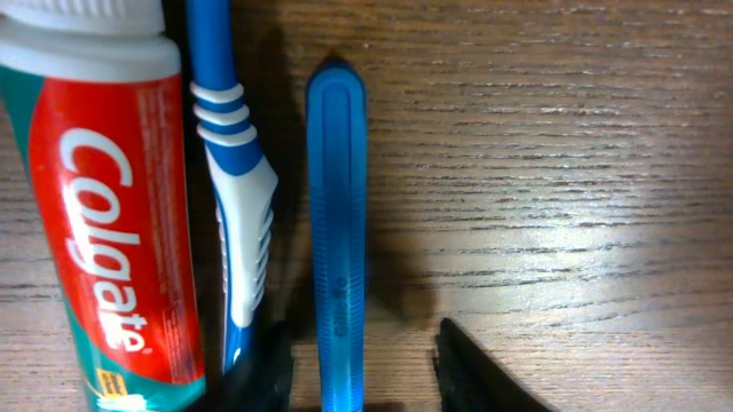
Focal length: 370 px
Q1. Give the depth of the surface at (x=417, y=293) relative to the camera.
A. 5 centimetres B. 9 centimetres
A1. B

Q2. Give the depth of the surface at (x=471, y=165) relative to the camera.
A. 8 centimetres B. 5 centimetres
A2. A

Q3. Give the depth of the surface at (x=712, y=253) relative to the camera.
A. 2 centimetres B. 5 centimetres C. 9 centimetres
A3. C

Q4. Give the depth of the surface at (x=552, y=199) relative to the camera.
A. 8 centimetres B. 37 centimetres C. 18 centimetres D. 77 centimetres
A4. A

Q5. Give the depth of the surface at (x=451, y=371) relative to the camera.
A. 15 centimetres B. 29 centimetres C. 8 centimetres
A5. C

